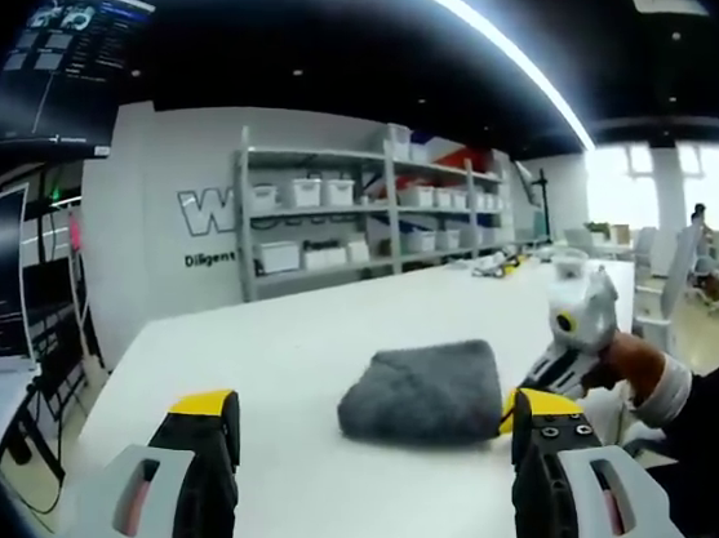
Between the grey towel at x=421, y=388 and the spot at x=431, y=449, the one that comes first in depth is the spot at x=431, y=449.
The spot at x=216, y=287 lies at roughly 252 centimetres from the camera.
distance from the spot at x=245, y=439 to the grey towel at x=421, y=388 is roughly 24 centimetres
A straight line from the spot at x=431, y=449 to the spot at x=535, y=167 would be 737 centimetres long.
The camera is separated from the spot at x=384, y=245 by 353 centimetres.
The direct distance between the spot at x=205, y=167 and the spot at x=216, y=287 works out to 125 centimetres.
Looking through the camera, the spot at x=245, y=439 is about 28 centimetres away.
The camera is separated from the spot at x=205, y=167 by 238 centimetres.
